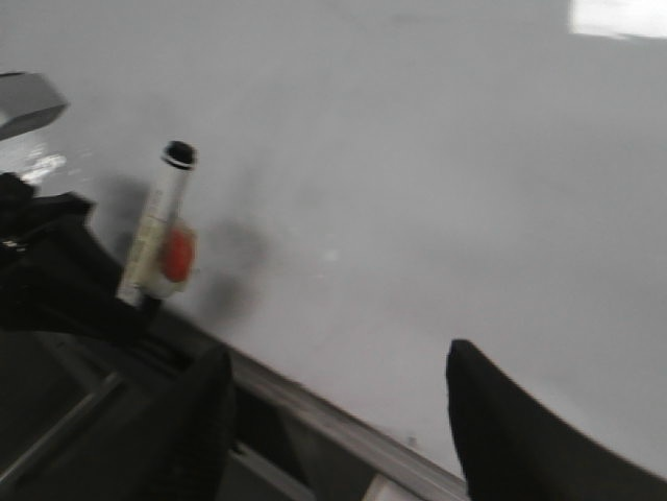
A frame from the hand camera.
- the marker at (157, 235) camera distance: 10.5 inches.
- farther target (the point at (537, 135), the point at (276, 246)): The point at (276, 246).
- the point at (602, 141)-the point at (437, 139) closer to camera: The point at (602, 141).
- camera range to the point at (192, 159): 9.8 inches.
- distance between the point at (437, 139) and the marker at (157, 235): 6.3 inches.
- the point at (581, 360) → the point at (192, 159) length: 8.3 inches.
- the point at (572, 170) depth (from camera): 9.8 inches.
